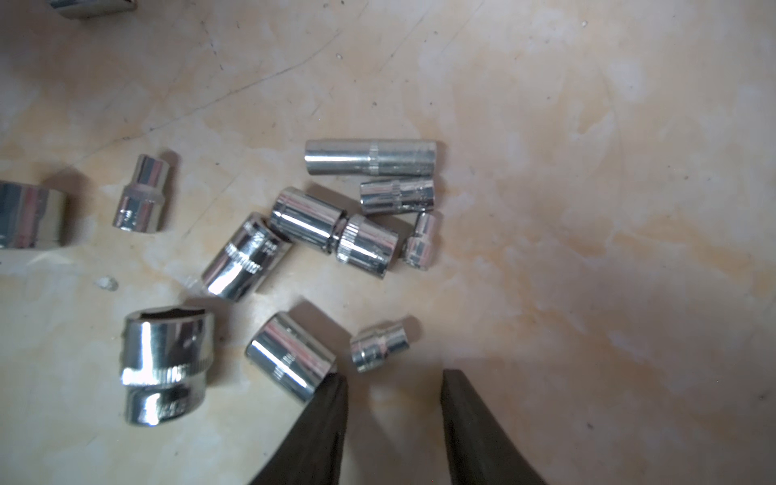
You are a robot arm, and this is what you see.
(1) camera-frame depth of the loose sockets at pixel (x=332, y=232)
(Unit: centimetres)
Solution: roughly 9cm
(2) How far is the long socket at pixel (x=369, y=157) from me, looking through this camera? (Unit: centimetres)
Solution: roughly 10cm
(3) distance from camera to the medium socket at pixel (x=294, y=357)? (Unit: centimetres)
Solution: roughly 9cm
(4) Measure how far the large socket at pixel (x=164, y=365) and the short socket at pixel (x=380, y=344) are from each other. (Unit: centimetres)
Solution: roughly 7cm
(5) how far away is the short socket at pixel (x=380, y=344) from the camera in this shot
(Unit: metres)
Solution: roughly 0.10m
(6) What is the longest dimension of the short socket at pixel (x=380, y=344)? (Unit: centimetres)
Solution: roughly 2cm
